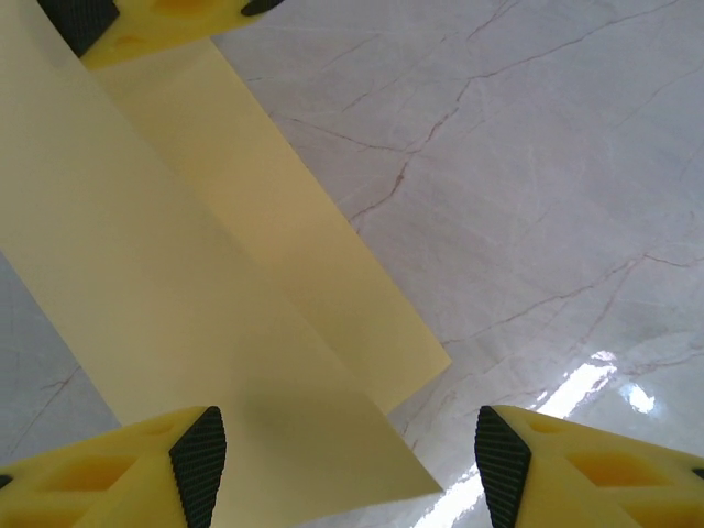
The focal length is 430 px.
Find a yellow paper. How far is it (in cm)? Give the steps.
Position in the image: (182, 96)
Edges: (242, 244), (315, 181)
Span in pixels = √((315 − 242)² + (244 − 181)²) = 96 px
True span ≈ 3.2 cm
Depth = focal length × true span / span in pixels = 430 × 3.2 / 96 = 14.3 cm
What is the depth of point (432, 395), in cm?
14.0
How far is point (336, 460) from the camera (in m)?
0.134
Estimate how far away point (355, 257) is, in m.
0.144
